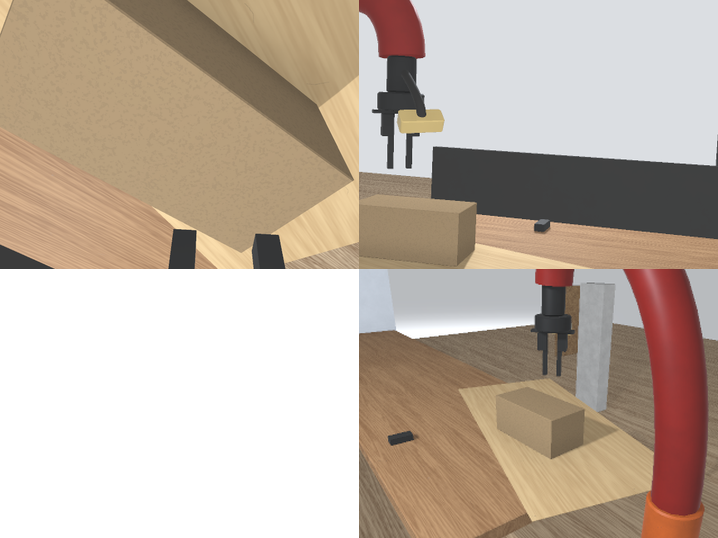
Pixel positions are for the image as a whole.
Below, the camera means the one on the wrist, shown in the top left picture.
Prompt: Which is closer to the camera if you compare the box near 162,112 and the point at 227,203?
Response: box near 162,112

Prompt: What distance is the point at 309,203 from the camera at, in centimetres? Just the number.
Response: 19.3

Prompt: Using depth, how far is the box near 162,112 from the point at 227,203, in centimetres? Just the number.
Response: 7.7

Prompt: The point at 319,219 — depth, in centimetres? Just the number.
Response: 33.1

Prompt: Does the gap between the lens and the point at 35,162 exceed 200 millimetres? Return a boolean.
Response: True

